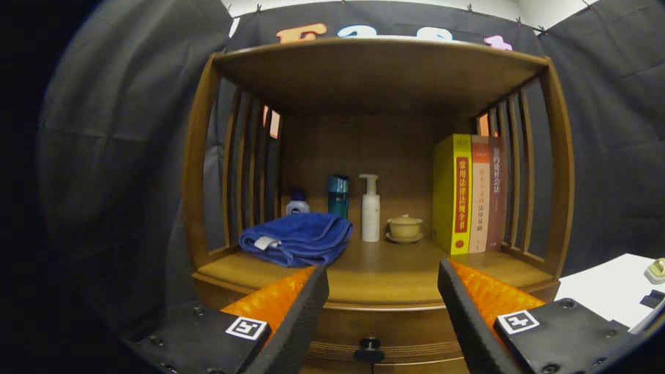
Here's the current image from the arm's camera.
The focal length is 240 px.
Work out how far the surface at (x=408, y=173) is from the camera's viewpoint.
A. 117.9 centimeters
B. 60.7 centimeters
B
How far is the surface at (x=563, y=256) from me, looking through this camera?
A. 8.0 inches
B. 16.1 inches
A
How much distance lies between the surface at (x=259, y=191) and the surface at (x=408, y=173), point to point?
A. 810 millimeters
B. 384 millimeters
B
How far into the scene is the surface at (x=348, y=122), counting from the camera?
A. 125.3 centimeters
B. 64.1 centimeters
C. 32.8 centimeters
B
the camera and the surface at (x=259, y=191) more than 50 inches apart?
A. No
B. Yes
A
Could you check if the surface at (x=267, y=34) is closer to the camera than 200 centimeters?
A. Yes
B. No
A
